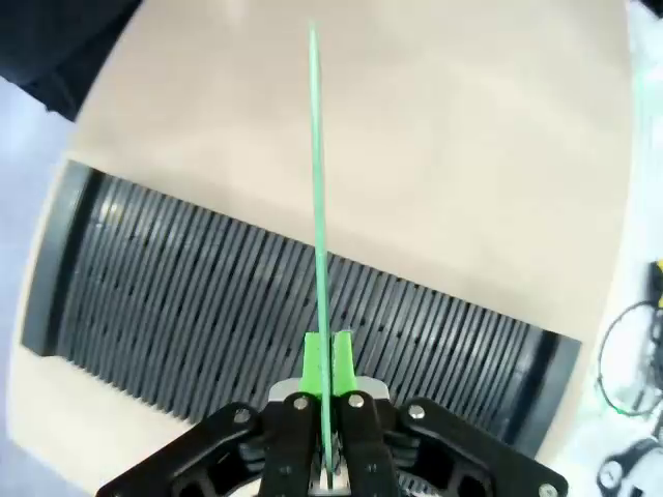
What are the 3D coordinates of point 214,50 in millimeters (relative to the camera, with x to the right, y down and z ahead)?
(-114, -200, 320)

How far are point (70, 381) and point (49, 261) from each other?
0.125 metres

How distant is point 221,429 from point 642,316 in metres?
0.693

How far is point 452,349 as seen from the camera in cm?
29.3

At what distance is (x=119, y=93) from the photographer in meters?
0.314

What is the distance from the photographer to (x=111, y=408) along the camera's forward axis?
0.961ft

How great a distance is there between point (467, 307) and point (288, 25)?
0.314 m

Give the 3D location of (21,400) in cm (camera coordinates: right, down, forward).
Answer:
(-34.7, 16.4, 29.2)

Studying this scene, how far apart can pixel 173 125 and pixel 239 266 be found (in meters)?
0.152

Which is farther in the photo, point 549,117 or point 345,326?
point 549,117

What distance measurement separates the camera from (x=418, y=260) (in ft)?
1.047

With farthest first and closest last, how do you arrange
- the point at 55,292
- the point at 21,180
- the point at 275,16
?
the point at 21,180 → the point at 275,16 → the point at 55,292

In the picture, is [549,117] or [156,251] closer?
[156,251]

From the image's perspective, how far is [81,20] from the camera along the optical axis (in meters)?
0.300

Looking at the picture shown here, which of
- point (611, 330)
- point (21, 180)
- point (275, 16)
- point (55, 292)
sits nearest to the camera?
point (55, 292)

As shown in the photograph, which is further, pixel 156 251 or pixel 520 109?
pixel 520 109

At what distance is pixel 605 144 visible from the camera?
0.335m

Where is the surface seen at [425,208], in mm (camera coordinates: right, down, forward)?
(83, -40, 322)

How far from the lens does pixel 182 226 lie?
289 mm

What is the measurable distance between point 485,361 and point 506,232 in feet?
0.396

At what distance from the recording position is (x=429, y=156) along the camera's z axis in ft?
1.062

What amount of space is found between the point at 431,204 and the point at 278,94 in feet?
0.560

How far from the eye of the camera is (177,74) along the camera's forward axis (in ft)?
1.041
